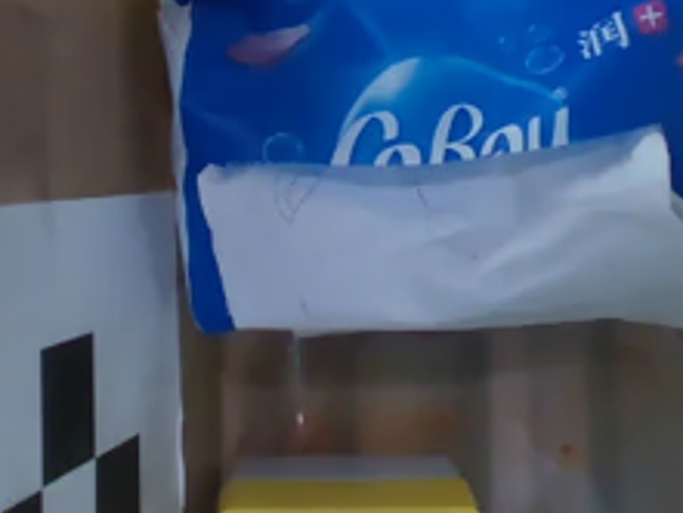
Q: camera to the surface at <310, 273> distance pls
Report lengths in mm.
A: Around 352 mm.
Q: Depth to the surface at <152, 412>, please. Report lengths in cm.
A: Around 37.1 cm.
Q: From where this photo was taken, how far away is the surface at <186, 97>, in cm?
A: Around 34.4 cm.
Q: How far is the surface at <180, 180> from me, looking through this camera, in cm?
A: Around 34.9 cm.
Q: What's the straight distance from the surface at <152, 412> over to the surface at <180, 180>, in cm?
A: Around 6.4 cm.
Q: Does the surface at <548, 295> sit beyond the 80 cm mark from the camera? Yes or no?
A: No.
